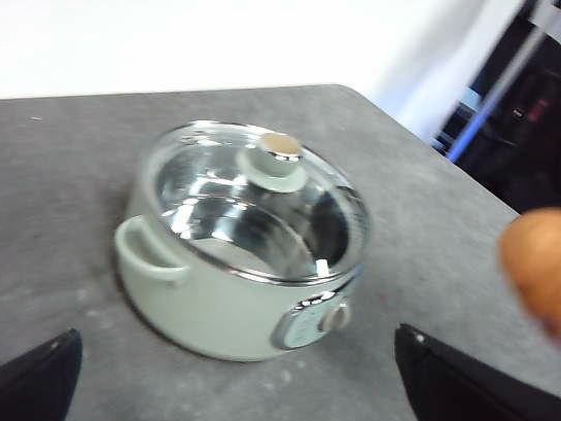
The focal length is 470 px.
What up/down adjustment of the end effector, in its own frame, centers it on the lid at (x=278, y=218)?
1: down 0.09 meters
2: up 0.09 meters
1
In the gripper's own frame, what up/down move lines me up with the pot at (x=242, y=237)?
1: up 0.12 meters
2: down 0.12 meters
2
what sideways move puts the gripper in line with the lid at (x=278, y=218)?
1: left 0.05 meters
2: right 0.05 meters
2
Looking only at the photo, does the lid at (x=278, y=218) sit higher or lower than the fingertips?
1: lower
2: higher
2
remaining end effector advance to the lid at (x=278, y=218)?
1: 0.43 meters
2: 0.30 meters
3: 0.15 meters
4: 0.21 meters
1
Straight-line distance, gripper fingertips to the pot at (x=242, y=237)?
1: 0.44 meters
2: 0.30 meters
1
